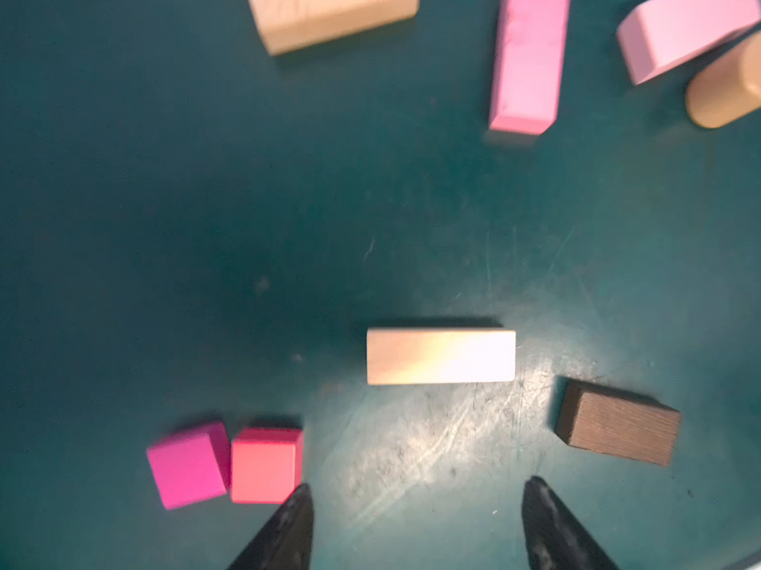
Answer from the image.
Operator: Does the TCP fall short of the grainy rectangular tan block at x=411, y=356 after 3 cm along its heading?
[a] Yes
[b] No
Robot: a
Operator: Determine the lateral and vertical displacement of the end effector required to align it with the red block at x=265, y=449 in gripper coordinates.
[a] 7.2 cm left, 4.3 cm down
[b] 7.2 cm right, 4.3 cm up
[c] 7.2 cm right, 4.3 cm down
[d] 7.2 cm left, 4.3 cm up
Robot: a
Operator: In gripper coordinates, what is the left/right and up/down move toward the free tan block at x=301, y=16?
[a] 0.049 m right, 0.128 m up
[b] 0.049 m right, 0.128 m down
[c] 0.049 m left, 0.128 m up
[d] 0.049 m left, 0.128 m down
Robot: c
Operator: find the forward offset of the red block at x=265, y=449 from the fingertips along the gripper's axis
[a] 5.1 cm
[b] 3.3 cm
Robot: a
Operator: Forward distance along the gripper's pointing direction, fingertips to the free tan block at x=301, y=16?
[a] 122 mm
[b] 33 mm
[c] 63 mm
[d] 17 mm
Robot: a
